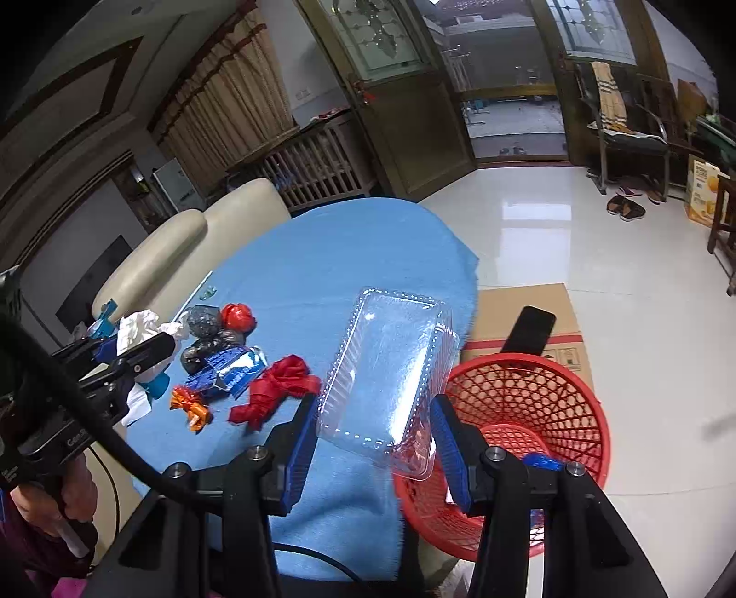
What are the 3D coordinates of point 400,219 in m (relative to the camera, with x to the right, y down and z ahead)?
(0.057, -0.214, 0.550)

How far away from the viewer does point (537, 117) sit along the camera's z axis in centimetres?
175.9

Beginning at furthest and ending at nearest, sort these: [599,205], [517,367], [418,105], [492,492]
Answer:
[418,105] > [599,205] > [517,367] > [492,492]

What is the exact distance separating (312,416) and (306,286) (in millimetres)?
429

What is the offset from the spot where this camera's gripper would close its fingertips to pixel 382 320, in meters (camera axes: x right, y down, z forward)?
(0.003, -0.038, -0.009)

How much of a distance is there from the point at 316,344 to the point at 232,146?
145.67 inches

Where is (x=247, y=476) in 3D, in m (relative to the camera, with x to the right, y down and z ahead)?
(-0.034, 0.042, 0.064)

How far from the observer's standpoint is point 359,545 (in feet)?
0.66

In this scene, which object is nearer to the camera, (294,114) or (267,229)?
(267,229)

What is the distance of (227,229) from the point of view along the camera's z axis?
0.91 meters

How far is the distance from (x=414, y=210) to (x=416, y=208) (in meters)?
0.01

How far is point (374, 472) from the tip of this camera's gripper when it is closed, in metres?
0.15

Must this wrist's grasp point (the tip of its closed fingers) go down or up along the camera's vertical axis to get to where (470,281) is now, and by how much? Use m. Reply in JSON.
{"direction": "up", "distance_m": 0.095}

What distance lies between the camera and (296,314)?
45.2 centimetres

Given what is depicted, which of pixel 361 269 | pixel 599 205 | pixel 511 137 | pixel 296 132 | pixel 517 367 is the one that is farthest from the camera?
pixel 511 137

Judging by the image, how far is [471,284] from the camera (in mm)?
368

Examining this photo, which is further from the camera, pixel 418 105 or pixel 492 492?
pixel 418 105

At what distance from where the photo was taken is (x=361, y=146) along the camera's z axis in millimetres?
1894

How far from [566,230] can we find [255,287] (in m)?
1.51

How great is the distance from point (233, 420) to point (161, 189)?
468.2 centimetres

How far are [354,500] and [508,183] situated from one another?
2.25 metres

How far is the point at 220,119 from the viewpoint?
242.6 cm

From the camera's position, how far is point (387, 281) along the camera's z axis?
0.42m

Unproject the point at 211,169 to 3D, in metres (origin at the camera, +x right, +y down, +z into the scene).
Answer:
(-2.304, -2.211, 3.125)

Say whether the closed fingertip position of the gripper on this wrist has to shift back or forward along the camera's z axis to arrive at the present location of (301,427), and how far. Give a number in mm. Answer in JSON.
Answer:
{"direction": "back", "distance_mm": 39}

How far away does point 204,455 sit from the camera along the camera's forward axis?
0.31 meters
